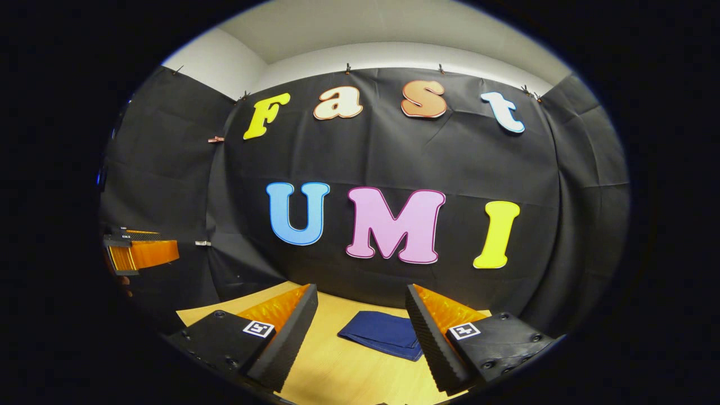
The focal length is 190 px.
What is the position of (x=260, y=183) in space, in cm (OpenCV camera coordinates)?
(-51.8, -13.6, 82.6)

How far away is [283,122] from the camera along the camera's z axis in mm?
821

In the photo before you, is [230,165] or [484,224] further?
[230,165]

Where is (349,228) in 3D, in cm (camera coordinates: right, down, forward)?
(-4.8, 9.7, 71.9)

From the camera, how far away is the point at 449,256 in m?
0.611

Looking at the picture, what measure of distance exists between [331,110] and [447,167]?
1.997 feet

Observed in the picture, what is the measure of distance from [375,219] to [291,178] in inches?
17.27

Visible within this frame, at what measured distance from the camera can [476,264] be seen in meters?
0.581

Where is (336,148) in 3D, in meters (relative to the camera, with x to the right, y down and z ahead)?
(-0.105, -0.286, 0.741)

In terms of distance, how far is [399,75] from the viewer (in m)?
0.685

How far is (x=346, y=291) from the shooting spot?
2.496 ft

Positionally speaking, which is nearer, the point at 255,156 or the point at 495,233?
the point at 495,233

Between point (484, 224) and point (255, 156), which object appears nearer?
point (484, 224)

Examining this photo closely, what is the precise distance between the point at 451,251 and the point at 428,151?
1.464 ft

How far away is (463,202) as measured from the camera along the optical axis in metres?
0.594

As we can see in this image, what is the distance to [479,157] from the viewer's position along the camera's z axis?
58.6 cm

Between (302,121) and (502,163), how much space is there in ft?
3.149

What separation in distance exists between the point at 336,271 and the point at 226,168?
98.6 cm

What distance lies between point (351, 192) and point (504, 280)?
81.9cm

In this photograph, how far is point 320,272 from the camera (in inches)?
30.63

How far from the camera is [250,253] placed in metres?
0.873
